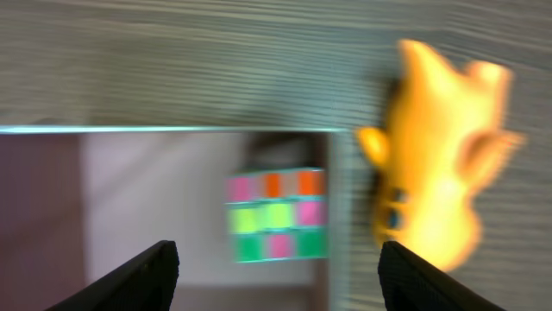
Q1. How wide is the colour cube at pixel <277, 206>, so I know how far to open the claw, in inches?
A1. To grasp the colour cube at pixel <277, 206>, the gripper must open about 2.3 inches.

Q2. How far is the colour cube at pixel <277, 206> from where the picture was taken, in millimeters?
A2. Measured from the camera, the colour cube at pixel <277, 206> is 170 millimeters away.

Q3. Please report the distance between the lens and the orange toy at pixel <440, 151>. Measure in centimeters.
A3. The depth of the orange toy at pixel <440, 151> is 16.3 centimeters.

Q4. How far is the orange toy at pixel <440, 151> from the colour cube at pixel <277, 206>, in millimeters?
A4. The distance of the orange toy at pixel <440, 151> from the colour cube at pixel <277, 206> is about 101 millimeters.

